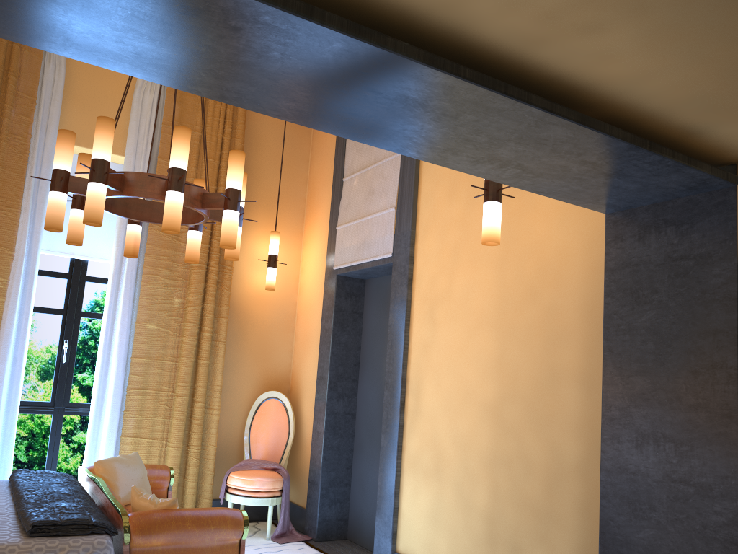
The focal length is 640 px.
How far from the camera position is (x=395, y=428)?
4.35 metres

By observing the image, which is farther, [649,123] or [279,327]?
[279,327]

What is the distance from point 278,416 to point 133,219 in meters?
2.44

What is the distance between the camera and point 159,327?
5234 millimetres

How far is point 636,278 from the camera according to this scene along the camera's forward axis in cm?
267

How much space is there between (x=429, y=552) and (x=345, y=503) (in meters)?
1.44

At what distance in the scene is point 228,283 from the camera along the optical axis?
18.1 ft

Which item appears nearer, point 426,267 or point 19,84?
point 426,267

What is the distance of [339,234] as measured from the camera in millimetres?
5399

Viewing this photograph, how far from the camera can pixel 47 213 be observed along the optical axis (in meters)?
3.27

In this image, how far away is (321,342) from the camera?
545 cm

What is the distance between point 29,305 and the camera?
4.80m

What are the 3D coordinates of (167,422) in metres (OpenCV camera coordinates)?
(-1.65, 1.08, 5.22)

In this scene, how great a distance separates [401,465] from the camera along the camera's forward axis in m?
4.30

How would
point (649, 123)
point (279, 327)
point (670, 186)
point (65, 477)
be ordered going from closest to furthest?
1. point (649, 123)
2. point (670, 186)
3. point (65, 477)
4. point (279, 327)

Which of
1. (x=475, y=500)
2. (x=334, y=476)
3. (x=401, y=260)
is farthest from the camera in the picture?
(x=334, y=476)

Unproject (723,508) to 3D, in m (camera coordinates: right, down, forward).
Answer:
(1.25, 0.77, 2.25)

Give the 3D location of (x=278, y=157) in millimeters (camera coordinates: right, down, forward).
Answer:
(-861, -1264, 6084)

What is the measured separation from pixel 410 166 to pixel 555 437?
2.25 meters

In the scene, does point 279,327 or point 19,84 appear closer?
point 19,84

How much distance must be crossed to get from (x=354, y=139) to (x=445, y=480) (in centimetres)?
245

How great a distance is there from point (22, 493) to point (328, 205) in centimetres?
339

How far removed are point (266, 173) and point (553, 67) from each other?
451 centimetres
